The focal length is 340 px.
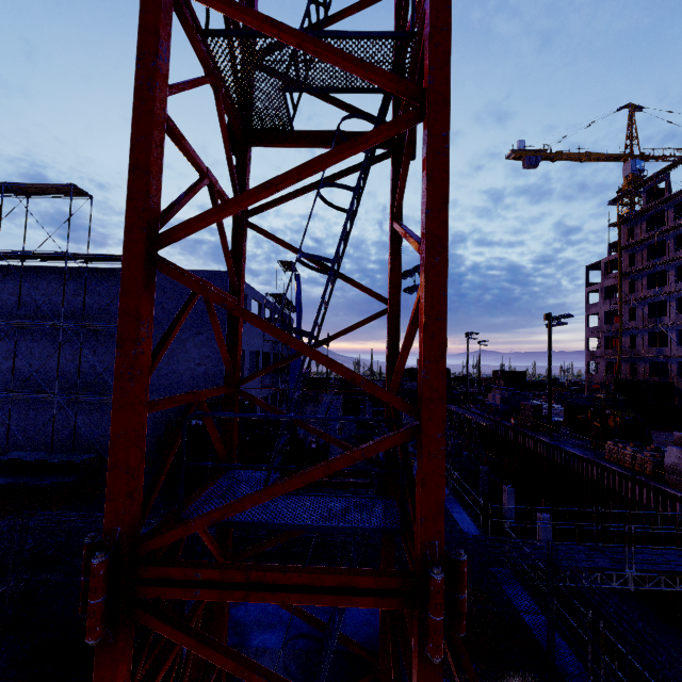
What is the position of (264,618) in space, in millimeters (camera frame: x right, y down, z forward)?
(-1221, 4449, 5465)

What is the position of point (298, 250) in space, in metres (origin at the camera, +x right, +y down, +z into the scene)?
(-0.56, -1.20, 4.54)

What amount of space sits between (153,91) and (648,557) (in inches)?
700

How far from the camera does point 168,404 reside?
10.3 ft

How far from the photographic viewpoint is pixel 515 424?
3662 centimetres

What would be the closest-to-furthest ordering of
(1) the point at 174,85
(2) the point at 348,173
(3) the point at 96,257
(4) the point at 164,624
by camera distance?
1. (4) the point at 164,624
2. (1) the point at 174,85
3. (2) the point at 348,173
4. (3) the point at 96,257

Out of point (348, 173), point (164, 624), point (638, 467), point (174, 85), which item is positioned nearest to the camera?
point (164, 624)

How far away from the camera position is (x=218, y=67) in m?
4.03

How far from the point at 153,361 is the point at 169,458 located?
0.98 m

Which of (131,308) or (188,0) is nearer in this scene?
(131,308)

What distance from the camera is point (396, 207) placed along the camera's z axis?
15.7ft

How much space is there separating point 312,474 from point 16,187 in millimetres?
27487

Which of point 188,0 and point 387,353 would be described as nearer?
point 188,0

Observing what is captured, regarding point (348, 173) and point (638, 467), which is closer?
point (348, 173)

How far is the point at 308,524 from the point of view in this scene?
3.27 m

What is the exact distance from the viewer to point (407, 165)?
423 cm

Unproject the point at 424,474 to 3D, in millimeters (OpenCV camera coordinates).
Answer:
(611, 977, 2492)

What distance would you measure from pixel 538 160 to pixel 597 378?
42.1 metres

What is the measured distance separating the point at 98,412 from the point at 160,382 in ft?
13.7

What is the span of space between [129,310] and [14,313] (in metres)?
26.4

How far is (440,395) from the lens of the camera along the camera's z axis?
8.27 feet

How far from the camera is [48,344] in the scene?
21.0 m

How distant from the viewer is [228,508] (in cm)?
255
